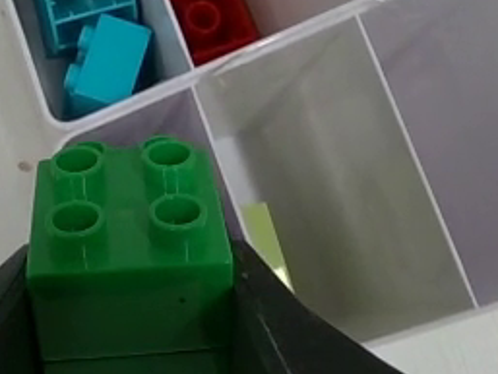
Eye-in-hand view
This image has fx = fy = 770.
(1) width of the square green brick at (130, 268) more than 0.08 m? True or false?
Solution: False.
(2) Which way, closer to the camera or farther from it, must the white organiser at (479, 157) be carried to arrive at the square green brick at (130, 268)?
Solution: Closer.
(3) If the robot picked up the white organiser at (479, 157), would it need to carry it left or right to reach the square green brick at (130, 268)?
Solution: Left.
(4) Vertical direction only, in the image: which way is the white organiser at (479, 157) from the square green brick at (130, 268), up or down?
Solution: Up.
